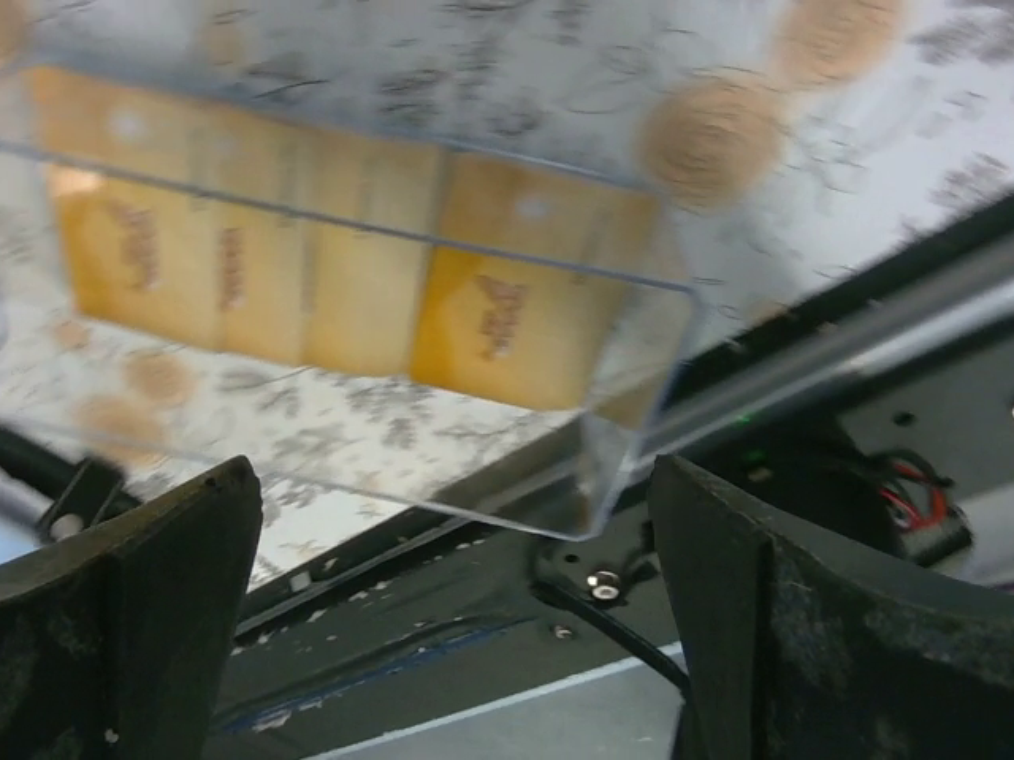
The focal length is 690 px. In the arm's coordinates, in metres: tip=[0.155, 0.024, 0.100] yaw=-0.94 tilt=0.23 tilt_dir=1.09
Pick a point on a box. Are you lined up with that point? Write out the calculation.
Box: at (374, 309)
Spot straight below the gripper: (486, 271)
Offset right in the picture: about -0.038 m
Offset up in the picture: about -0.014 m
Picture right, in the arm's axes = (cos(yaw), sin(yaw)) = (cos(-0.94), sin(-0.94)) = (0.590, -0.808)
Picture up, in the arm's axes = (-sin(yaw), cos(yaw)) = (0.808, 0.590)
Move = offset right * picture right + offset up * picture up = -0.038 * (0.590, -0.808) + (-0.014) * (0.808, 0.590) = (-0.034, 0.022) m
New position = tip + move = (0.155, 0.024) + (-0.034, 0.022) = (0.121, 0.046) m
Distance to move = sqrt((-0.034)^2 + 0.022^2) = 0.040 m
Lined up (within 0.02 m)? 0.040 >= 0.02, so no
